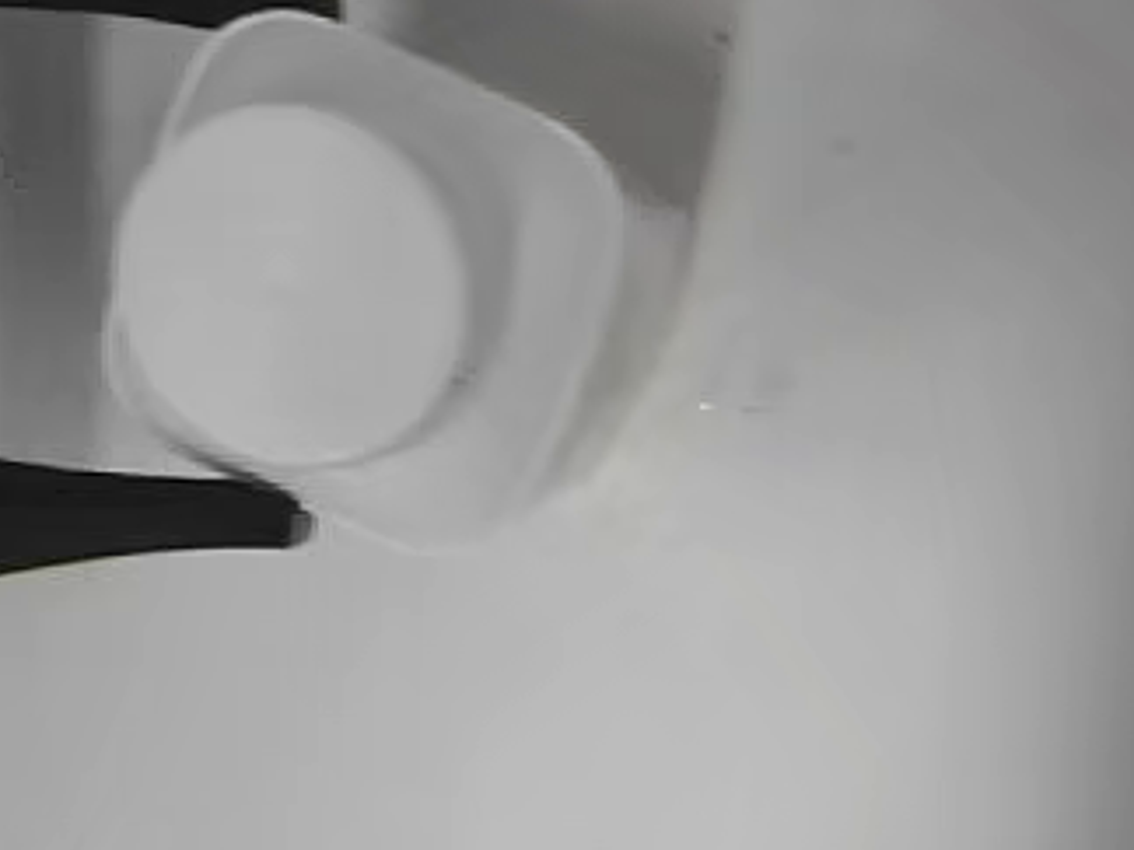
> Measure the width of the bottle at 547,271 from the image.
57 mm.
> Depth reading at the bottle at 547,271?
203 mm.
